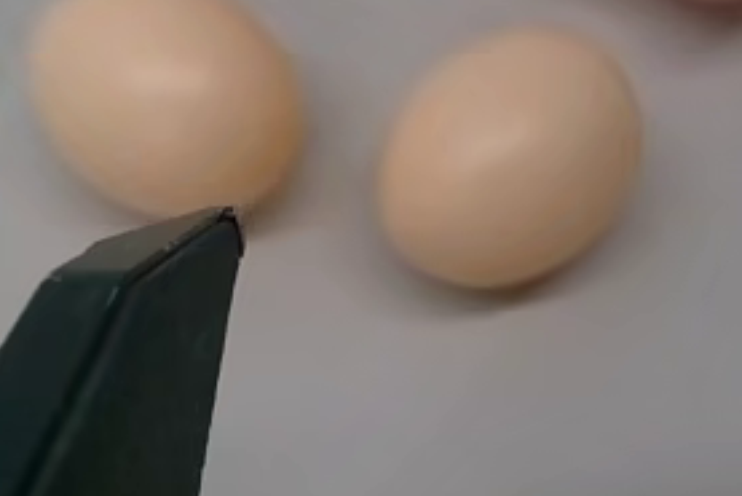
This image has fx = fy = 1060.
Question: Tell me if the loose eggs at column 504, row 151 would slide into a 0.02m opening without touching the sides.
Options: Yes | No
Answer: No

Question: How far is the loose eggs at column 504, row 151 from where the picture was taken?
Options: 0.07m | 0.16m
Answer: 0.16m

